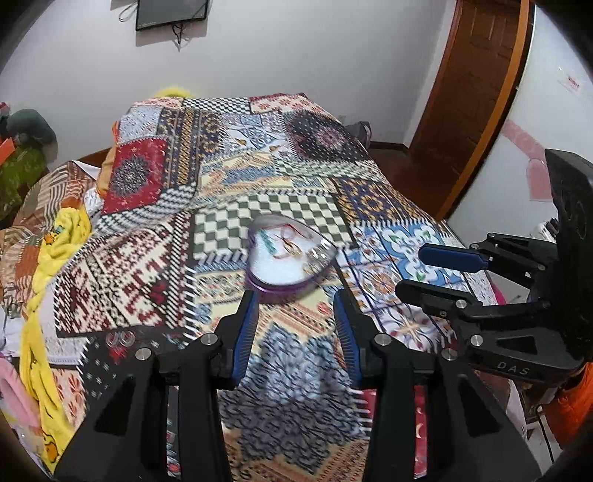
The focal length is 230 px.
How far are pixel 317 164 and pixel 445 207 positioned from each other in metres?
1.028

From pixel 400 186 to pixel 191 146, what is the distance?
1.574 m

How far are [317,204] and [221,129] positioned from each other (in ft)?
1.241

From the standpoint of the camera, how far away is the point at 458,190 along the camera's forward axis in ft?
3.333

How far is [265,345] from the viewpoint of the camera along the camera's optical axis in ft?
0.625

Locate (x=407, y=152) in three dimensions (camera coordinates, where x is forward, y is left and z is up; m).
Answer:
(1.996, -1.119, 0.870)

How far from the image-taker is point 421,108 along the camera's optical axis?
5.420 ft

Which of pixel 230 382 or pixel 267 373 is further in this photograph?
pixel 267 373

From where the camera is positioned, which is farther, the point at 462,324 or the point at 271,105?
the point at 271,105

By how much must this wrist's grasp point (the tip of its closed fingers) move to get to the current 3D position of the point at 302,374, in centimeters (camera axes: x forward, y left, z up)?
(4.2, -0.5, -8.3)

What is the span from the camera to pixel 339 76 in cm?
130.0

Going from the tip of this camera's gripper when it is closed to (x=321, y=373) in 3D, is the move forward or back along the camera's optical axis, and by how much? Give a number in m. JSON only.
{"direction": "forward", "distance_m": 0.043}

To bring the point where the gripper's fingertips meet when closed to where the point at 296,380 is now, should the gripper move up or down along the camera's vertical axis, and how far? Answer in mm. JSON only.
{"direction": "down", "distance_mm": 87}

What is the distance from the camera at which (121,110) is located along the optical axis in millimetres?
895

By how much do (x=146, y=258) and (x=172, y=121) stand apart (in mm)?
462

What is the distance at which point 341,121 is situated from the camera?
5.331 ft

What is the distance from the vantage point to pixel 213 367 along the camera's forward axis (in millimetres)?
67

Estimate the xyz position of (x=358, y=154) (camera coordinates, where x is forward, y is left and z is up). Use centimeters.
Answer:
(66.0, -19.1, 26.4)

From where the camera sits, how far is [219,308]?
0.213 meters

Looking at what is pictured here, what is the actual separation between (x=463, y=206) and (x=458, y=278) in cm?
107.2

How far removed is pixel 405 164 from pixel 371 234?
1953mm

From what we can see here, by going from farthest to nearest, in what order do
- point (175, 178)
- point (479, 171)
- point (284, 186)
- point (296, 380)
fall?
point (479, 171) → point (175, 178) → point (284, 186) → point (296, 380)

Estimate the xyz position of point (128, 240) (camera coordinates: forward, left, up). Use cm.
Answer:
(23.8, 22.1, -0.1)

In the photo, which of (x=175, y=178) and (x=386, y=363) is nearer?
(x=386, y=363)

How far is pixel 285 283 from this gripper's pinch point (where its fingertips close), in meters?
0.069

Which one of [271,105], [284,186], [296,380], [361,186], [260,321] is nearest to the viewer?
[296,380]

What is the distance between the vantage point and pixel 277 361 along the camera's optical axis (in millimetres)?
182
